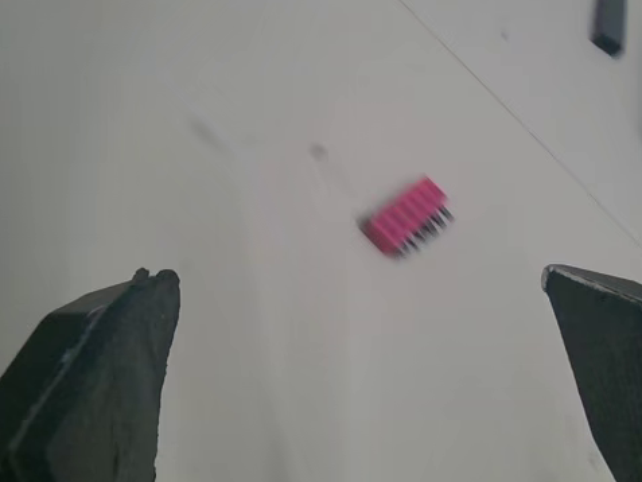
The spot at pixel (109,443) is how far from the camera? Answer in a sentence. The depth at the spot at pixel (109,443) is 0.067 m.
Quick one: depth of the spot at pixel (415,248)? Answer in a sentence. The depth at the spot at pixel (415,248) is 0.227 m.
Depth to the spot at pixel (603,395), please. Answer in a sentence. The spot at pixel (603,395) appears at a camera distance of 0.081 m.
Give me the depth of the spot at pixel (333,164). Answer in a sentence. From the lens, the spot at pixel (333,164) is about 0.236 m away.
Where along the depth axis is the spot at pixel (241,252), counting from the camera? Answer in a sentence. Along the camera's viewing axis, the spot at pixel (241,252) is 0.195 m out.
How far back from the lens is the spot at pixel (495,32)? Answer in a sentence. The distance from the camera to the spot at pixel (495,32) is 0.368 m.
Tell me the distance from the viewpoint to the spot at pixel (176,300). Answer in a sentence. The distance from the camera to the spot at pixel (176,300) is 0.104 m.
